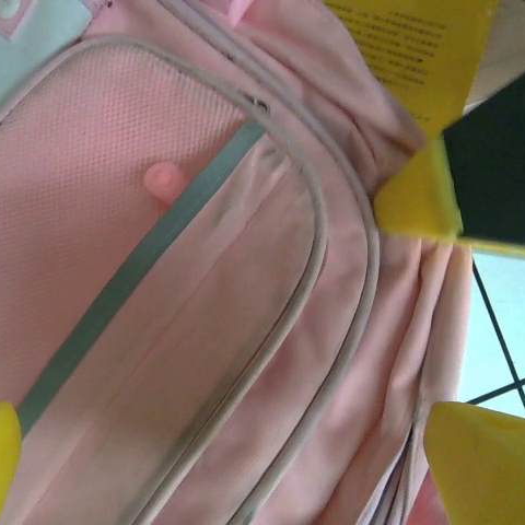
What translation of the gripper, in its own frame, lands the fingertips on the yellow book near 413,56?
right by 5.0 in / up by 2.8 in / forward by 9.5 in

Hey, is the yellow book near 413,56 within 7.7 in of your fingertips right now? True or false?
false

